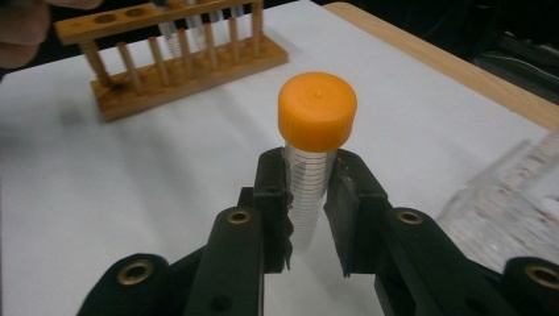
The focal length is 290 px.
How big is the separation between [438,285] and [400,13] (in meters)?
1.59

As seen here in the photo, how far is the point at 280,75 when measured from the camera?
37.7cm

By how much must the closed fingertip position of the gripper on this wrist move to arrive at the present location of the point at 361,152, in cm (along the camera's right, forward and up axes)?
(7.5, 17.7, 1.2)

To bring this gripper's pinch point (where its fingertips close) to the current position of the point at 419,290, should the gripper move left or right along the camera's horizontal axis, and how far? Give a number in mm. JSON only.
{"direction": "right", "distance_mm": 17}

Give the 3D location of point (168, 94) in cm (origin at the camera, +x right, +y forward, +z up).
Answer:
(-12.8, 32.9, 7.3)

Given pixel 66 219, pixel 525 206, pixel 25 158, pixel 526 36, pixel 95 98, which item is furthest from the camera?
pixel 526 36

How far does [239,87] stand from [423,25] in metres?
1.34

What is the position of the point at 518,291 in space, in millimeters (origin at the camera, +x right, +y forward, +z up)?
(45, 54, -25)

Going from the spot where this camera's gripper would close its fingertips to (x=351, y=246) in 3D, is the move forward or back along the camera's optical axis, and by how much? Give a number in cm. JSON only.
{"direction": "back", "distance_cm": 3.3}

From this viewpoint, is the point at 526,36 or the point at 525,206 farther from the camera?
the point at 526,36

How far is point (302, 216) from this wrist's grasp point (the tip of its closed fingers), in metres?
0.02

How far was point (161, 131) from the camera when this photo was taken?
0.31 meters

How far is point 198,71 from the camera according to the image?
1.161 feet

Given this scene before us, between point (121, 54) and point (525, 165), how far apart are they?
355 mm

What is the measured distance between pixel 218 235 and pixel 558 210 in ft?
0.68

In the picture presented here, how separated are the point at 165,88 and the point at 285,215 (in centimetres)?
30.1

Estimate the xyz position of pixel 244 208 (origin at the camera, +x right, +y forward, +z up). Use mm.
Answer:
(-9, 73, -13)

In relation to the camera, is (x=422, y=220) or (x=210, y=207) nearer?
(x=422, y=220)

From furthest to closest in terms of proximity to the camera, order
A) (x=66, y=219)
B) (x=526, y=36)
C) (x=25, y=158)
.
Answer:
(x=526, y=36)
(x=25, y=158)
(x=66, y=219)

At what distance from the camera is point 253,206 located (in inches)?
3.03

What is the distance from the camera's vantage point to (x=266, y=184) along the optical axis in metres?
0.08

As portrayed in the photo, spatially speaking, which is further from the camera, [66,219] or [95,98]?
[95,98]

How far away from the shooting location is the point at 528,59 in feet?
5.22

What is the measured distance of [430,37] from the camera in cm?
136.1

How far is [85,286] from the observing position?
0.659 ft

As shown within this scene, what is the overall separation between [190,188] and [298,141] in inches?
8.37

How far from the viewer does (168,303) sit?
0.06 meters
